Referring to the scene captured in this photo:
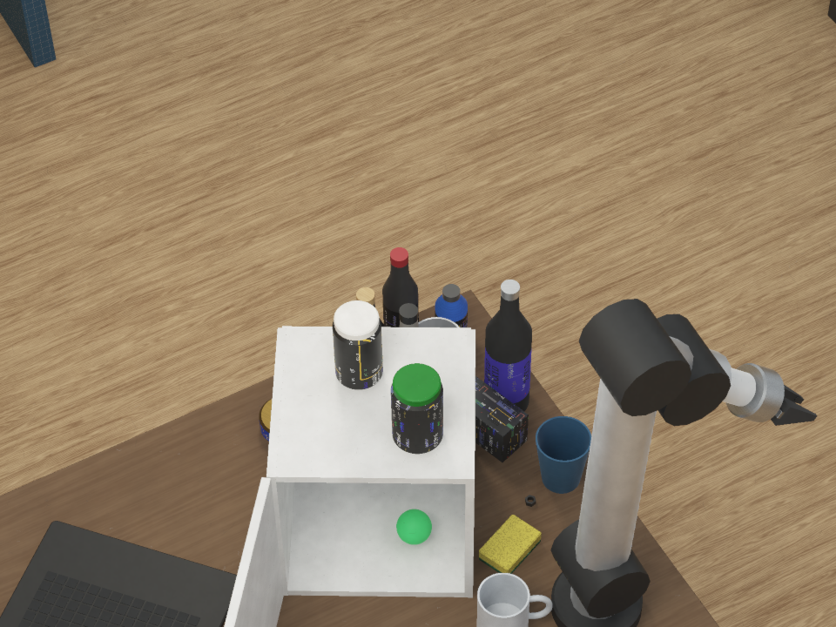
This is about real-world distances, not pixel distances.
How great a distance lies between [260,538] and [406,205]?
183.6 cm

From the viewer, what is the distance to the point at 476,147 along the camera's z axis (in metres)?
5.11

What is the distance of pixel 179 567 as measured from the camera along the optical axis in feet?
11.71

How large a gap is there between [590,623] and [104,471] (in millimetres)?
845

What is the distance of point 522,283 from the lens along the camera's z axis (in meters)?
4.85

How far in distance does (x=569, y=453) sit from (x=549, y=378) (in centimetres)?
102.0

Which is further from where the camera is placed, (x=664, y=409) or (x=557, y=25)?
(x=557, y=25)

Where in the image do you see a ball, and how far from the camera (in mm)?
(414, 527), 3547 mm

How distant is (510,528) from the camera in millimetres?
3590

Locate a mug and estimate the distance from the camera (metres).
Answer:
(507, 602), 3.525 metres

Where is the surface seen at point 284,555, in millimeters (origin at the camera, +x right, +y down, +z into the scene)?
(-206, 373, 3463)

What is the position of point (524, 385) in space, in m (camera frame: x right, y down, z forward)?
(0.176, 0.119, 3.706)

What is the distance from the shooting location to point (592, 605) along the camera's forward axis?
11.095ft

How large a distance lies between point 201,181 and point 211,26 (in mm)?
498

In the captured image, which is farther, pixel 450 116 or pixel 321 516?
pixel 450 116

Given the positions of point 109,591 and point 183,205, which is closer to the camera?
point 109,591

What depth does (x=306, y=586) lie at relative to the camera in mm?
3541

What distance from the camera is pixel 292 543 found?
3.59 meters

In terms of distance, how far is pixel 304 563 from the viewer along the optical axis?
11.704 feet
